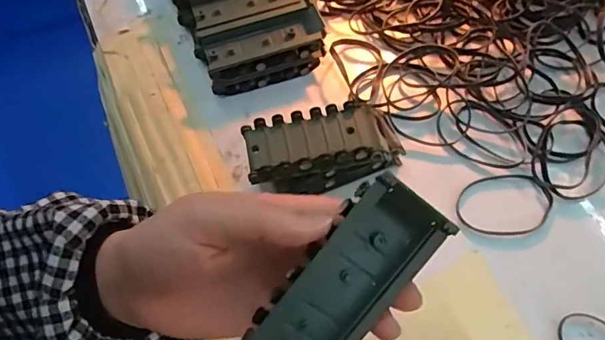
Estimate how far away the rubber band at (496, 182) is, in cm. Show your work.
Edges: (454, 205), (553, 205)
Actual size ≈ 7.1 cm
Size in the image = 553 - 454 = 99 px
Focal length ≈ 470 px
Depth = focal length * actual size / size in the image = 470 * 7.1 / 99 = 33.7 cm
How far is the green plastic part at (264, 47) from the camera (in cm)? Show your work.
Edges: (209, 78), (325, 31)
Actual size ≈ 10.3 cm
Size in the image = sqrt((325 - 209)^2 + (78 - 31)^2) = 125 px
Depth = focal length * actual size / size in the image = 470 * 10.3 / 125 = 38.7 cm
